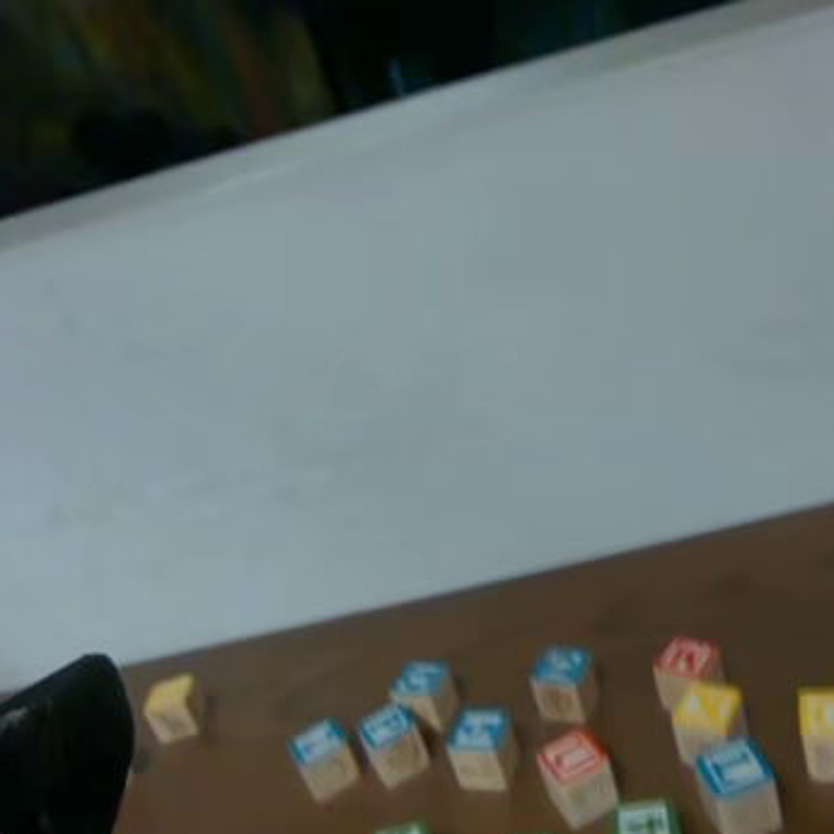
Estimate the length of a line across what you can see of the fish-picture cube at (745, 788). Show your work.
True size: about 3.5 cm
Edges: (703, 803), (774, 779)
Apparent size = sqrt((774 - 703)^2 + (803 - 779)^2) = 75 px
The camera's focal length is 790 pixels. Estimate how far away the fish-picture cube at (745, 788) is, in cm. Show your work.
Distance = focal length * true size / apparent size = 790 * 3.5 / 75 = 36.9 cm
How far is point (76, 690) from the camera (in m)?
0.085
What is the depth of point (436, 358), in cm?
60.0
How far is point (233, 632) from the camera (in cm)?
67.6
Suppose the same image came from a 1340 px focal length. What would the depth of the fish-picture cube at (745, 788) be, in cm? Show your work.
Distance = focal length * true size / apparent size = 1340 * 3.5 / 75 = 62.5 cm
